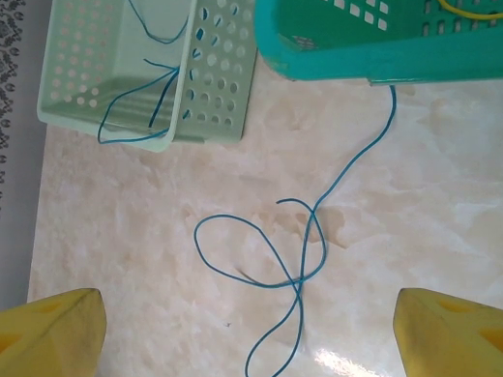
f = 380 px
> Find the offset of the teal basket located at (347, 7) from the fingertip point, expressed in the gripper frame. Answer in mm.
right: 56 / up: 59 / forward: 161
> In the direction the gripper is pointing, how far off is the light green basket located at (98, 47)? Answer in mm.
408
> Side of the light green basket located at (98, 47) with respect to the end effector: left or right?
left
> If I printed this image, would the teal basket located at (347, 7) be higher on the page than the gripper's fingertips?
yes
